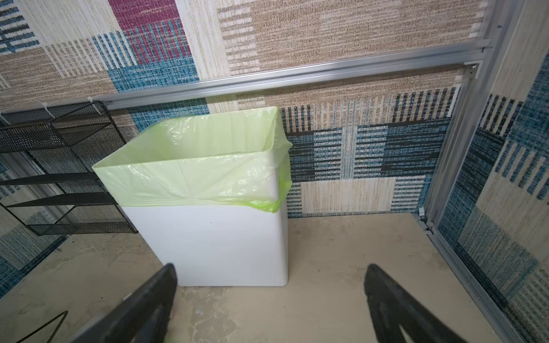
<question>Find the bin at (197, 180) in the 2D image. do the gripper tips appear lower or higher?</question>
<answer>lower</answer>
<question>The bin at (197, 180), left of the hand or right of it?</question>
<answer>left</answer>
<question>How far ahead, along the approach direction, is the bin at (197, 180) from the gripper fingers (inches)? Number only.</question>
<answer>7.3</answer>
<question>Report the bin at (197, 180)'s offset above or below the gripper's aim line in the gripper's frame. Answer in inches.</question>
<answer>down: 2.1</answer>
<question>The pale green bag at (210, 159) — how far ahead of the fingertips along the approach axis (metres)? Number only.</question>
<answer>0.181</answer>
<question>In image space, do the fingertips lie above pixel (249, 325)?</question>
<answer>yes</answer>
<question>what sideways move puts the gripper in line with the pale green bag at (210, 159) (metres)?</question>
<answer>left: 0.080</answer>
